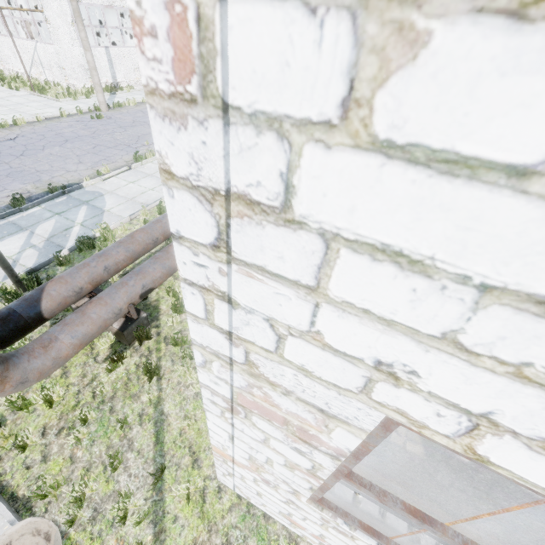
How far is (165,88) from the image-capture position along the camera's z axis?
2.55 ft

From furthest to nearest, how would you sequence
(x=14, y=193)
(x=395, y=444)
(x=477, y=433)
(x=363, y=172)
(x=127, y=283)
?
1. (x=14, y=193)
2. (x=127, y=283)
3. (x=395, y=444)
4. (x=477, y=433)
5. (x=363, y=172)

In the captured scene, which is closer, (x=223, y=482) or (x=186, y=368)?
(x=223, y=482)

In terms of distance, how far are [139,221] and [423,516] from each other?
349 inches

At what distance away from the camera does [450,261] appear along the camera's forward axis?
695 millimetres

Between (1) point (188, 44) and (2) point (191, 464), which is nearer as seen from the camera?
(1) point (188, 44)

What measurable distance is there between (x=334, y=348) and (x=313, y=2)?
1026 mm

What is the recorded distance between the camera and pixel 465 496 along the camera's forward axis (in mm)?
3834

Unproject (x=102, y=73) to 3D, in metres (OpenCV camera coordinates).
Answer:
(-13.76, -16.11, 22.08)

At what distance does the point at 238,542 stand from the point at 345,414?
3790mm

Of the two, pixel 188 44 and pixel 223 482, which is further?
pixel 223 482

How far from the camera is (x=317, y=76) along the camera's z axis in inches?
23.4

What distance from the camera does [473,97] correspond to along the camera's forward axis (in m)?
0.50

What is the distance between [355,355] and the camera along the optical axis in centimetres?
107

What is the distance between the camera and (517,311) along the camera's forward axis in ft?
2.27

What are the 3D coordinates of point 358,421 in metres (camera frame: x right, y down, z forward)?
(0.43, 0.74, 1.34)

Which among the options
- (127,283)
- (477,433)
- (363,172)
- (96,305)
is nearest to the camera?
(363,172)

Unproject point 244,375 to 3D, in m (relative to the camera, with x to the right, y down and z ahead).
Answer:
(-0.16, 0.62, 1.62)

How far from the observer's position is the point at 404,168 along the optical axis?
2.04 feet

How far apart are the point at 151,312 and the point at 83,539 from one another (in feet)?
12.3

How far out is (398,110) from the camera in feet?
1.85

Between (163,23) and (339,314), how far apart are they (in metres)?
0.97

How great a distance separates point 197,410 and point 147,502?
1337 mm
